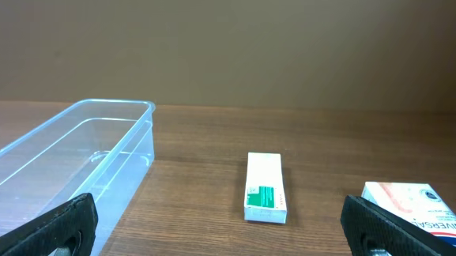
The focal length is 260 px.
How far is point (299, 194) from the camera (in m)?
0.360
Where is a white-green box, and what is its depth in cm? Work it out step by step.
Location: (264, 192)
Edge pixels: (245, 188), (283, 188)
Apparent span = 283 - 245 = 38 px
Real span ≈ 5.0 cm
Distance = focal length · real span / apparent span = 260 · 5.0 / 38 = 34.2 cm
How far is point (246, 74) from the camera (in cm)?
60.1
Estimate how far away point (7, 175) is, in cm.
28.9
